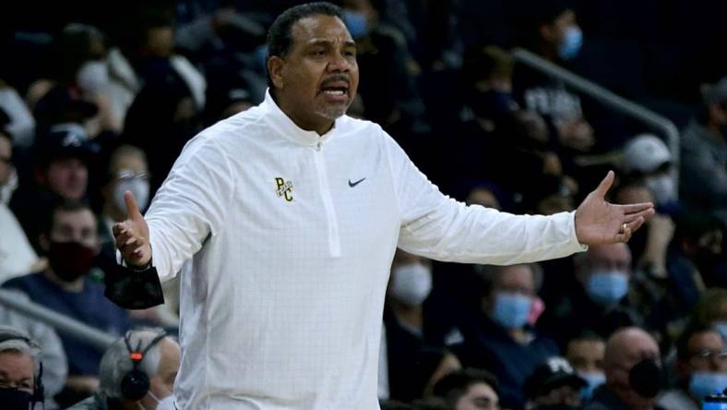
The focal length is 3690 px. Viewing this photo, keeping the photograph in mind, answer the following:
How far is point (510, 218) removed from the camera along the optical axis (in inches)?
434

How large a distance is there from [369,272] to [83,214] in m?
6.53

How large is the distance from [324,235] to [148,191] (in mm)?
8488

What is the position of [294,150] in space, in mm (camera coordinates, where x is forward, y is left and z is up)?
(10539, 196, 157)

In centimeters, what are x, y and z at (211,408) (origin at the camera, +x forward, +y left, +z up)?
(1020, 42, -56)

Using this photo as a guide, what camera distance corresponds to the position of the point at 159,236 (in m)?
9.65

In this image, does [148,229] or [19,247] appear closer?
[148,229]

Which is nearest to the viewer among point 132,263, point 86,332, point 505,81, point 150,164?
point 132,263

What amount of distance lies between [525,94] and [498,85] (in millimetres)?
1549

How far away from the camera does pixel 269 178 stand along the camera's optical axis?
1037 cm

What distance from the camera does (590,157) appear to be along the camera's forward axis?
23.9 meters

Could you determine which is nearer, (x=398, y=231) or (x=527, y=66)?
(x=398, y=231)

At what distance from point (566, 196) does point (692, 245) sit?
175 cm

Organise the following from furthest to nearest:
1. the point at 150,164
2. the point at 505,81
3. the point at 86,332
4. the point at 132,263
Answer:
1. the point at 505,81
2. the point at 150,164
3. the point at 86,332
4. the point at 132,263

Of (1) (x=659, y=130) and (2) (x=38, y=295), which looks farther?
(1) (x=659, y=130)

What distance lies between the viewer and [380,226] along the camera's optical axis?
34.8 ft

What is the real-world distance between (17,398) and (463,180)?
8.97 metres

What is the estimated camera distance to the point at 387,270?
1067 cm

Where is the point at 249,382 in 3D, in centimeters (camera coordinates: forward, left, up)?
(1012, 31, -49)

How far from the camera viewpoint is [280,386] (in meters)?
10.1

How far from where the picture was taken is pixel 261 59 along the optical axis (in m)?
21.9

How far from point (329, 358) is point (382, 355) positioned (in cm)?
736

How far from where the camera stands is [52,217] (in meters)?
16.9
